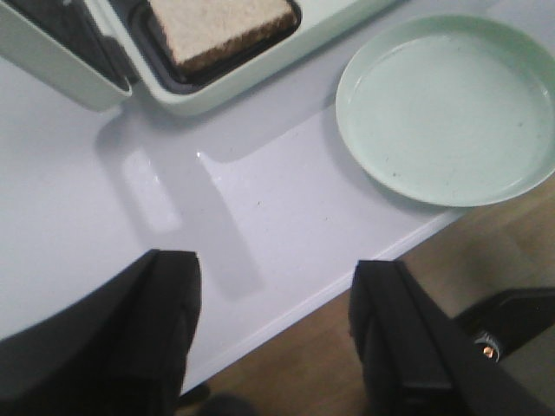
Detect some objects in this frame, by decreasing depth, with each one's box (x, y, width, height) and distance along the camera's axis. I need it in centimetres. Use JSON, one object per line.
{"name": "light green plate", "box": [336, 16, 219, 190], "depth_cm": 36.4}
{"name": "bread slice", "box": [150, 0, 147, 73], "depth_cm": 35.5}

